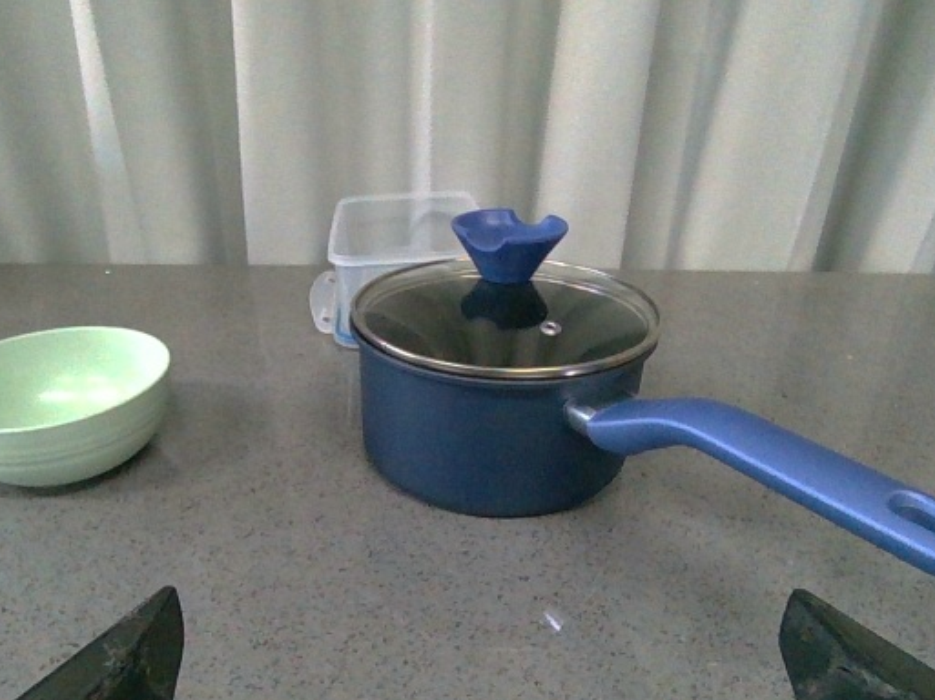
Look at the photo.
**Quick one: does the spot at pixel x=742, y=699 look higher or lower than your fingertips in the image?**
lower

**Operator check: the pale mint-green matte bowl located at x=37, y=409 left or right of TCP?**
left

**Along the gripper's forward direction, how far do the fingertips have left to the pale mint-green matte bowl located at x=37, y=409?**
338 mm

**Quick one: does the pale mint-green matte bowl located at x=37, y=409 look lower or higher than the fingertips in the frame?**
higher

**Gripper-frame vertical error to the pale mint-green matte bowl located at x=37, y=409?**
down by 144 mm

